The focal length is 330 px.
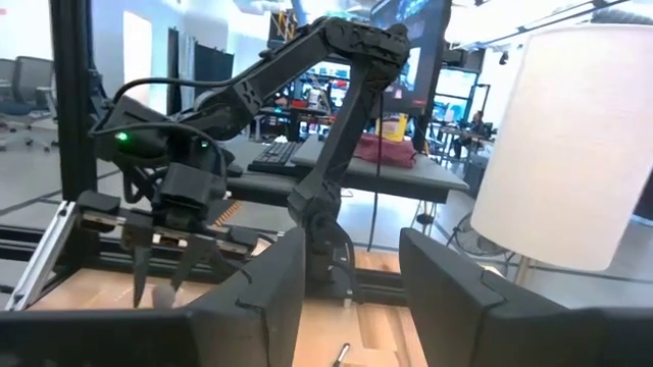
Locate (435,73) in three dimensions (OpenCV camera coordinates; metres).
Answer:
(0.248, -0.247, 0.731)

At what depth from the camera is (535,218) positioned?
1.195 ft

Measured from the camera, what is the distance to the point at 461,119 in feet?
14.643

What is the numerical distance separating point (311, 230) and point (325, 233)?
22 mm

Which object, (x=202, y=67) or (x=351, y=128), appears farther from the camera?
(x=202, y=67)

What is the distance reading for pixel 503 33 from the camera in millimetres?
4003

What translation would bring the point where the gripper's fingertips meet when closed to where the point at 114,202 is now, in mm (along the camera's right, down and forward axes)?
(-222, -1, 224)

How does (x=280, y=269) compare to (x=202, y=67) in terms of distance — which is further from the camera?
(x=202, y=67)

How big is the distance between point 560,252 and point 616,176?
9.4 centimetres

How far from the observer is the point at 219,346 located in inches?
1.48

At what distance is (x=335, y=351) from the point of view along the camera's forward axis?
1.370 ft

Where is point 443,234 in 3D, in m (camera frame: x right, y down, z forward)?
(0.998, 0.413, 2.754)

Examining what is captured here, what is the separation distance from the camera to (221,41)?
4571mm

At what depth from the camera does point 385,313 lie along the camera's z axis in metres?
0.506

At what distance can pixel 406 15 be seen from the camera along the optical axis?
0.872 m

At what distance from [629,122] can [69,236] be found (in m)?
0.696

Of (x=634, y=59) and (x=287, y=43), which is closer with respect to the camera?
(x=634, y=59)

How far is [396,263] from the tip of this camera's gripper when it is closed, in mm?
577

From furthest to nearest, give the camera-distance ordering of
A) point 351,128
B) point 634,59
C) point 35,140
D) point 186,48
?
point 186,48
point 35,140
point 351,128
point 634,59

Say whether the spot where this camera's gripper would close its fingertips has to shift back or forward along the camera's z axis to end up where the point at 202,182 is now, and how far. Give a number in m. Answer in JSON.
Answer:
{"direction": "forward", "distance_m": 0.225}

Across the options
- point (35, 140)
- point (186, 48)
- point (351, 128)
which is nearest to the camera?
point (351, 128)

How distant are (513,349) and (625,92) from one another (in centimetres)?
38.5

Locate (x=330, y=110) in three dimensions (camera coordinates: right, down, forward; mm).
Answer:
(71, -817, 3617)

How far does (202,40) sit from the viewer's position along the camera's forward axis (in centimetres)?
454.5

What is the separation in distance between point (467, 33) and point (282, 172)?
4.088 meters

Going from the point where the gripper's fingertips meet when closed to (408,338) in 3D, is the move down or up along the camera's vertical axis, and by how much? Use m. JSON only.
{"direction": "down", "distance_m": 0.195}

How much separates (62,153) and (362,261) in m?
0.513
